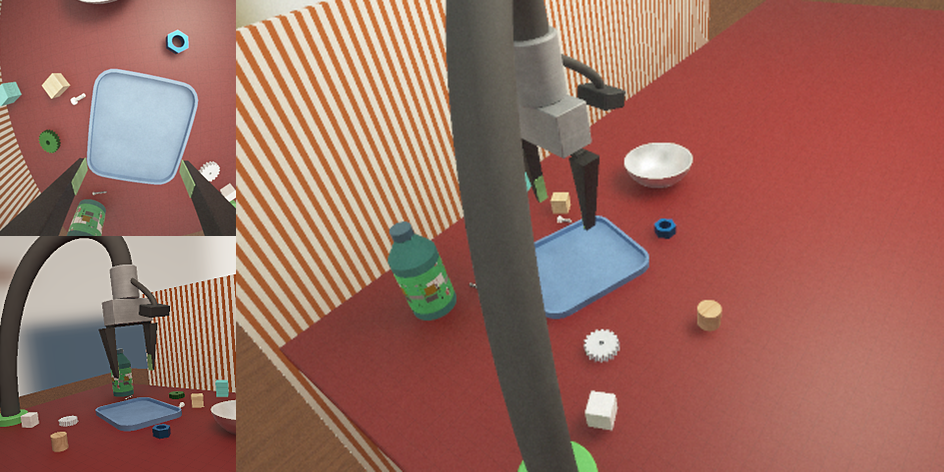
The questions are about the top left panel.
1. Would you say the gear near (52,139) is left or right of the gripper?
left
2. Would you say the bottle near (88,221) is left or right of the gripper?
left
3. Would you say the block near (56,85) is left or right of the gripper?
left
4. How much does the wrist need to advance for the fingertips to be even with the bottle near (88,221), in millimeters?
36 mm
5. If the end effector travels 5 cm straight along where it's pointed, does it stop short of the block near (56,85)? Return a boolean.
true
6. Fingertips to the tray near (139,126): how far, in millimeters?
100 mm
